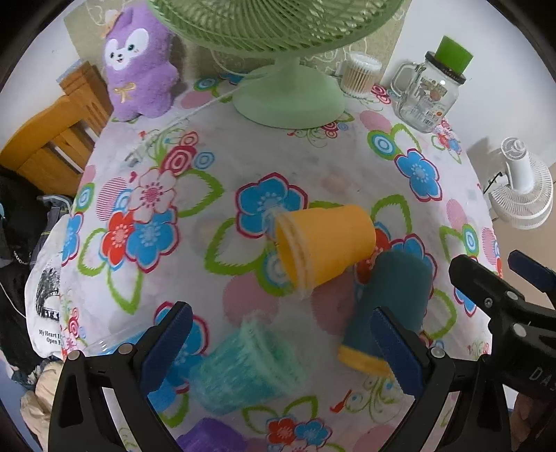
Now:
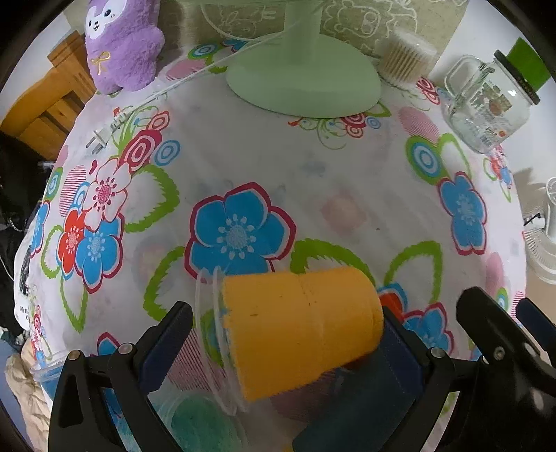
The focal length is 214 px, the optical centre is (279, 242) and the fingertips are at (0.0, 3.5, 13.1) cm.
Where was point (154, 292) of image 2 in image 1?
[214, 253]
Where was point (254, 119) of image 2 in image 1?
[264, 133]
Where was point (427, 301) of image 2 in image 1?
[405, 233]
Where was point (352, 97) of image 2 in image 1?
[328, 110]
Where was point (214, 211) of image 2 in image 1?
[251, 192]
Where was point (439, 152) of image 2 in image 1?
[393, 138]
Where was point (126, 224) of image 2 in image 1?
[179, 211]
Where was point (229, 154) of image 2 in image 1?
[253, 157]
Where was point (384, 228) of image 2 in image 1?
[363, 189]
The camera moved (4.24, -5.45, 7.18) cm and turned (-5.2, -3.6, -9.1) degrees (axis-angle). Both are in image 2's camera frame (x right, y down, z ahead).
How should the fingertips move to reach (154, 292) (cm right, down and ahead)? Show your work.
Match in image 1: (214, 253)
Lens distortion: too large to triangulate
Estimated depth: about 13.8 cm
Right of the camera: about -9.4 cm
Down from the camera: about 3.8 cm
From the fingertips = (right, down, depth) - fingertips = (-9.4, 3.8, 13.8) - (0.0, 3.5, 13.1) = (-9.4, 0.3, 0.7) cm
Would closing now pinch that exact spot? no
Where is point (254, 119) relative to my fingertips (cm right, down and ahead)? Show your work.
Match in image 1: (264, 133)
Lens distortion: too large to triangulate
Estimated depth: about 16.7 cm
Right of the camera: about -2.3 cm
Down from the camera: about -11.0 cm
From the fingertips = (right, down, depth) - fingertips = (-2.3, -11.0, 16.7) - (0.0, 3.5, 13.1) = (-2.3, -14.5, 3.6) cm
Would closing now pinch that exact spot? no
